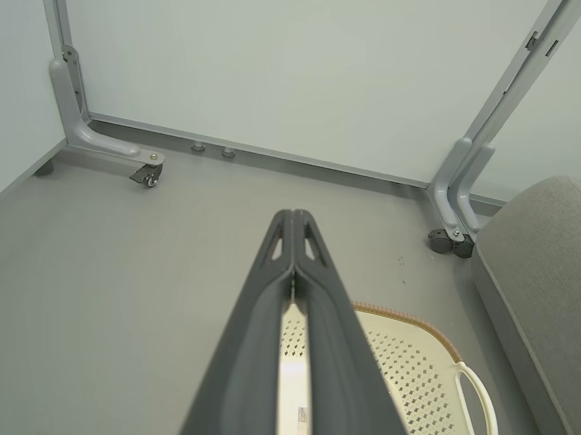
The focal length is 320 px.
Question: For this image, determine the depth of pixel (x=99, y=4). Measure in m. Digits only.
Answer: 0.607

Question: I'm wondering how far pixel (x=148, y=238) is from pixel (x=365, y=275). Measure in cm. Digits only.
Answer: 47.5

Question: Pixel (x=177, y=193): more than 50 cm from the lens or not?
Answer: Yes.

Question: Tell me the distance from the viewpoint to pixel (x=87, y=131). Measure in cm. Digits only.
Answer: 68.0

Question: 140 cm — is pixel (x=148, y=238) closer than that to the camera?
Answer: Yes.

